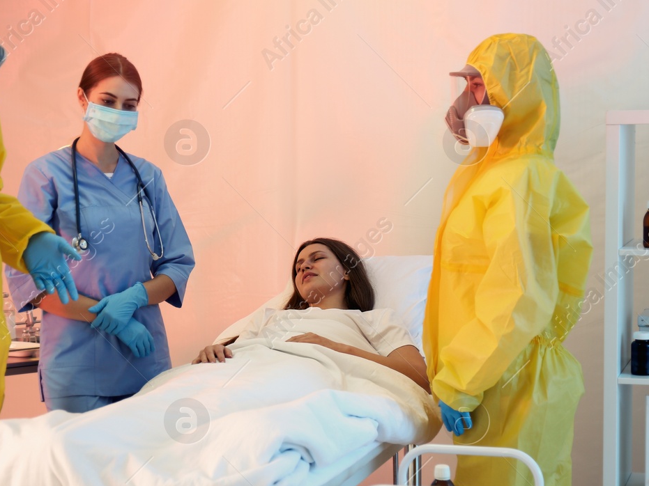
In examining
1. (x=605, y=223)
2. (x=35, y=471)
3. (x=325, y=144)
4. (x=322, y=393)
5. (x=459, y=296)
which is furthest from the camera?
(x=325, y=144)

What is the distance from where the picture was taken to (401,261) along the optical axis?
10.5 ft

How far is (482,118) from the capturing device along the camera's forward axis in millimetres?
2348

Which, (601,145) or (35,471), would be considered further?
(601,145)

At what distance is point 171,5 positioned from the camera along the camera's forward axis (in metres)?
3.76

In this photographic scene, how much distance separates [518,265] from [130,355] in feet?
3.58

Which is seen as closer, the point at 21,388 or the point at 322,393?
the point at 322,393

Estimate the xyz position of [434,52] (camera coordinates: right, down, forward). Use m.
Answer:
(0.40, -0.68, 3.44)

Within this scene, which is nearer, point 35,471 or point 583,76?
point 35,471

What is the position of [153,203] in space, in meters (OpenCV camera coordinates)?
(-0.49, -0.11, 2.69)

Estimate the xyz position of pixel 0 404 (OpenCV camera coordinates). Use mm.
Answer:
(-739, 368, 2149)

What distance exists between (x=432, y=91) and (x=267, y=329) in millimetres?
1122

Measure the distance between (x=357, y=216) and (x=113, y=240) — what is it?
1.23 metres

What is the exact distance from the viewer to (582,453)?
3.28 metres

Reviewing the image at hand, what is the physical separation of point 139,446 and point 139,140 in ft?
7.21

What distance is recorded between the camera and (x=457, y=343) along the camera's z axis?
2.26m

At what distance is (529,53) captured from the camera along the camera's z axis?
236cm

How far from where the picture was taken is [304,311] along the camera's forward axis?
2.98 m

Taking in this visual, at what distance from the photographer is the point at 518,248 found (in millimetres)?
2215

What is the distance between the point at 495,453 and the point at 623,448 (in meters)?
1.03

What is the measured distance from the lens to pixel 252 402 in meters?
2.13

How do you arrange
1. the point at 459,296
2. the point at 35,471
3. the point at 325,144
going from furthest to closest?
the point at 325,144 → the point at 459,296 → the point at 35,471

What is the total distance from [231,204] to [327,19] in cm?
79
